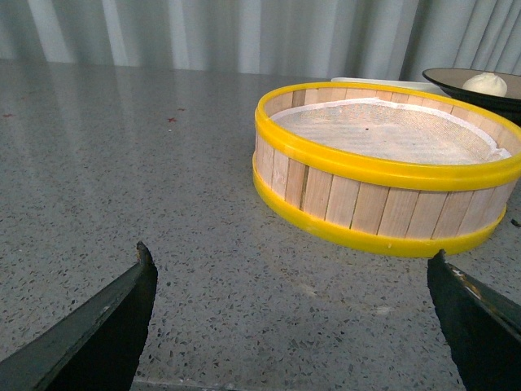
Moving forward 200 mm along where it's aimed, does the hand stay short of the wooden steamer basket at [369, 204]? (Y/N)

N

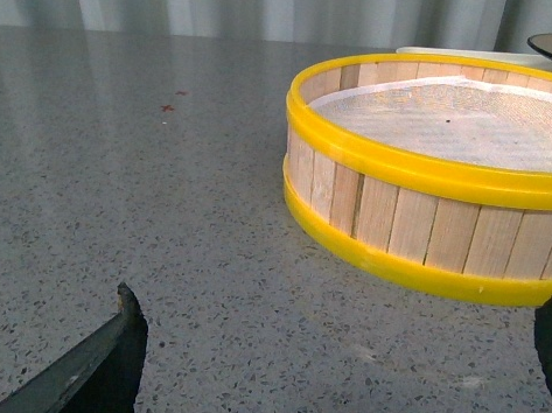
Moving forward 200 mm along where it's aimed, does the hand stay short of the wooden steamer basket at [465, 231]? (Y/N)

N

